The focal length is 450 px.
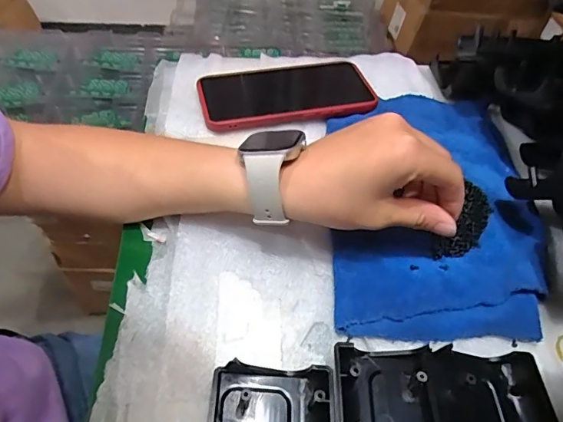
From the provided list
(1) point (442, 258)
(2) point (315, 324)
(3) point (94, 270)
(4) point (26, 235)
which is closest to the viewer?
(2) point (315, 324)

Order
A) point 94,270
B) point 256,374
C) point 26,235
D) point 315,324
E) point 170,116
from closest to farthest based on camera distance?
point 256,374 < point 315,324 < point 170,116 < point 94,270 < point 26,235

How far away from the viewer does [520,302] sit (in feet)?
0.98

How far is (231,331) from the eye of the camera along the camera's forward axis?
0.29 m

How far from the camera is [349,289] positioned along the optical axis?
12.16 inches

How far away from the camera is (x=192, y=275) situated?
0.31 metres

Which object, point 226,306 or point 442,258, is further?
point 442,258

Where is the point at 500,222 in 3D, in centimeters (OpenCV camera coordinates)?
(17.2, 0.9, 35.1)

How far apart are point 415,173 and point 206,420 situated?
185 mm

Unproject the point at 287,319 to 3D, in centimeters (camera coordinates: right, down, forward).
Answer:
(0.4, 7.1, 29.2)

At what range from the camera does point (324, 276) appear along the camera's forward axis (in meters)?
0.32

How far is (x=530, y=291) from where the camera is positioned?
11.76 inches

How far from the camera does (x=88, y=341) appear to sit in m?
0.48

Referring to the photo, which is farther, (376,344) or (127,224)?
(127,224)

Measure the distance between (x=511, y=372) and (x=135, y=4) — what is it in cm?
162.3

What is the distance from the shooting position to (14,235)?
111.5cm

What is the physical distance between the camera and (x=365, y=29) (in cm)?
158.0

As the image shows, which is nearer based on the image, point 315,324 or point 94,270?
point 315,324

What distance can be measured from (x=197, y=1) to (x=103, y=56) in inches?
28.65

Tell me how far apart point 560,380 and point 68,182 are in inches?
13.86

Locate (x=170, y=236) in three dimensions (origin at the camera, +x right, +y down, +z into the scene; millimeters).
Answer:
(-81, 19, 328)

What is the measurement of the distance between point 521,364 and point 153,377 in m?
0.22

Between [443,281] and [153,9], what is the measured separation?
1532mm
